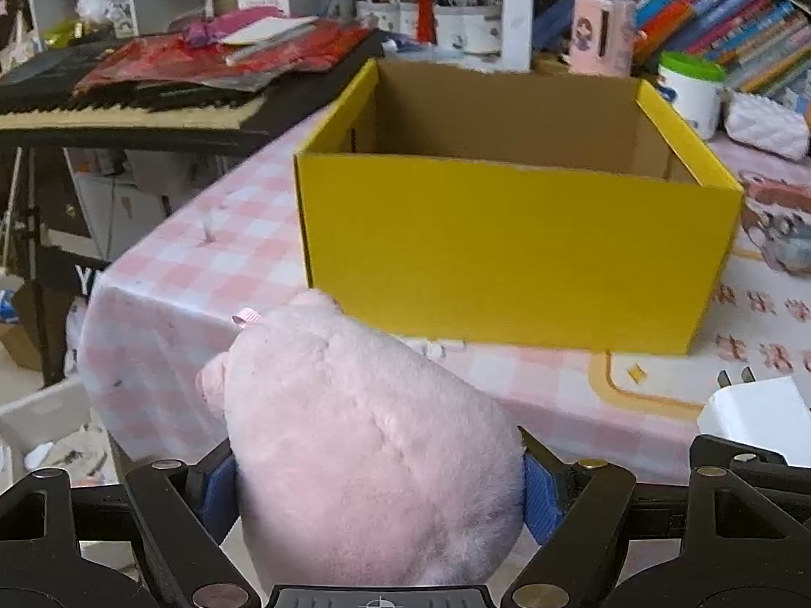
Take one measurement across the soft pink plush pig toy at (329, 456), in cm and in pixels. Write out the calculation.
Real size: about 6.3 cm
Edge pixels: (236, 485), (500, 406)
Apparent size = sqrt((500 - 236)^2 + (485 - 406)^2) = 276 px
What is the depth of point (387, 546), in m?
0.099
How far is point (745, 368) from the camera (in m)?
0.293
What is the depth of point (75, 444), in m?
1.105
